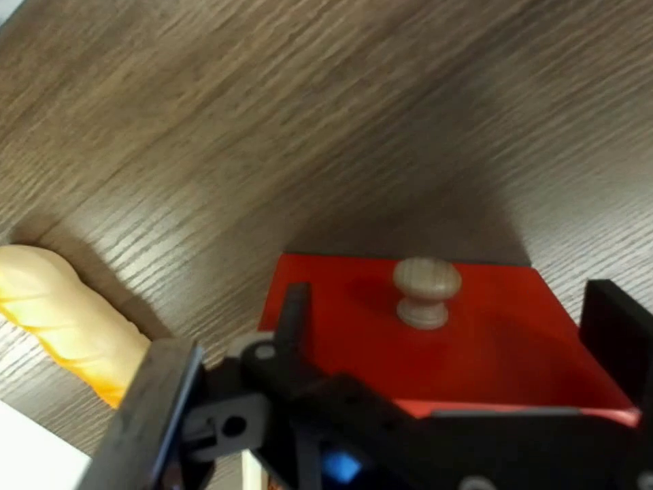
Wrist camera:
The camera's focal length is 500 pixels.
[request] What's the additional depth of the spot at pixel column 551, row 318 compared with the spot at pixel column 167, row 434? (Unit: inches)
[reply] 3.5
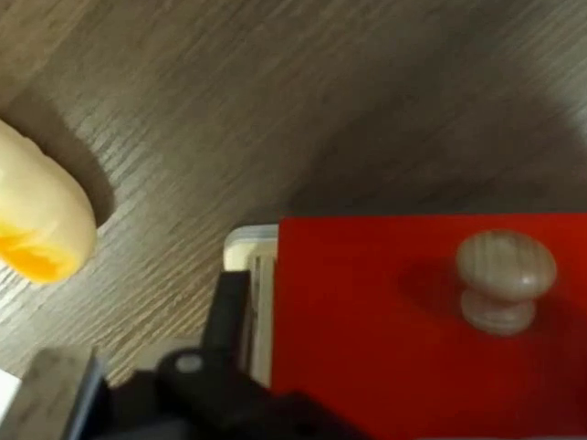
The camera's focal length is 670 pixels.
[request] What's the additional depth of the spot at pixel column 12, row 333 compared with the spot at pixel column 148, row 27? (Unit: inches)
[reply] 3.0
